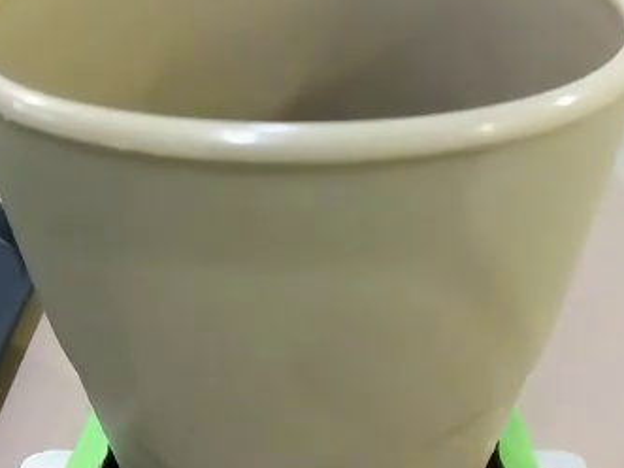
Q: In this image, which is closer: the spot at (334, 348) or the spot at (147, 99)? Return JSON.
A: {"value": "spot at (334, 348)"}
Q: In this image, which is closer: the spot at (80, 310) or the spot at (212, 0)? Return JSON.
A: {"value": "spot at (80, 310)"}
Q: In this image, which is closer: the spot at (623, 300) or the spot at (521, 248)? Return JSON.
A: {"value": "spot at (521, 248)"}
Q: From this vantage point, how far off is the spot at (434, 12)? Report lengths in mm. Return JSON.
A: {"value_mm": 110}
Q: What is the true 3D distance from the spot at (434, 12) to the spot at (80, 310)? Report lengths in mm. Return JSON.
A: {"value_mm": 76}
Q: Based on this photo, what's the distance between the spot at (334, 348) and the spot at (623, 300)? Report lengths in mm. Return JSON.
A: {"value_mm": 262}
